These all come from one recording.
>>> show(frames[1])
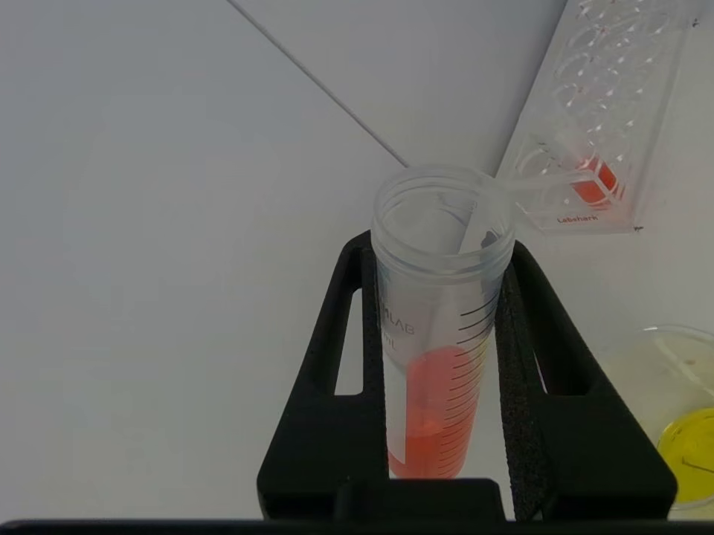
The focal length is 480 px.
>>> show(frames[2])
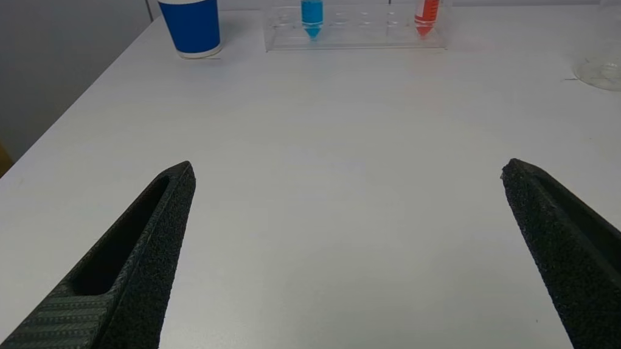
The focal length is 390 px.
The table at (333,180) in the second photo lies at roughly 0.32 m from the camera.
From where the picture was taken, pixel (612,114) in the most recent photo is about 0.38 m away.
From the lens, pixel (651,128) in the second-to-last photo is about 0.40 m away.
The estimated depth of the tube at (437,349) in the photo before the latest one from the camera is 0.12 m.
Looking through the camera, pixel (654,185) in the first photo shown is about 0.38 m away.
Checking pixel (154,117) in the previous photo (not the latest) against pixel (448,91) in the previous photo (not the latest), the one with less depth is pixel (154,117) in the previous photo (not the latest).
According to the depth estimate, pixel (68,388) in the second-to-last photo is 0.32 m from the camera.
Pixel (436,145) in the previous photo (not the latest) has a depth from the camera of 0.51 m.
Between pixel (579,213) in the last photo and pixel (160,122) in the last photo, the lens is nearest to pixel (579,213) in the last photo.
